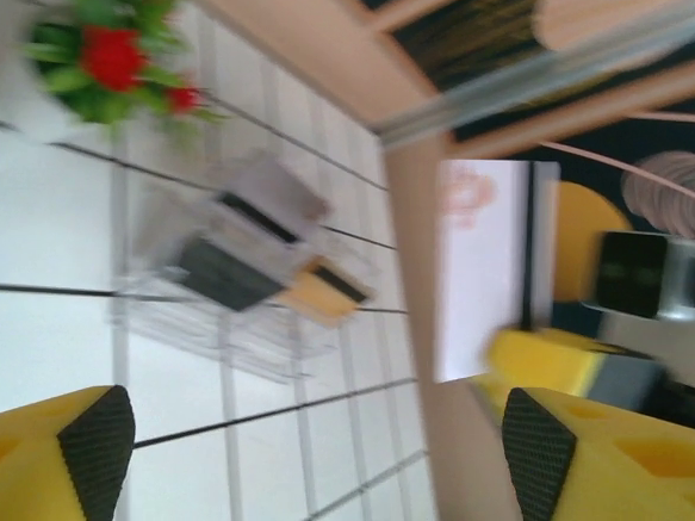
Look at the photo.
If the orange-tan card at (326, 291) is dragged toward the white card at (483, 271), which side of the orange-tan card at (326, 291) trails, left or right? Left.
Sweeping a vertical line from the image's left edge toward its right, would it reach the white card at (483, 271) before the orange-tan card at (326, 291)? No.
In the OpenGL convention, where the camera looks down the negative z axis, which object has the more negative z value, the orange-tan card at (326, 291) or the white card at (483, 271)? The orange-tan card.
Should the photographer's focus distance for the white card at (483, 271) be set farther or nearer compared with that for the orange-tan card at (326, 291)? Nearer.
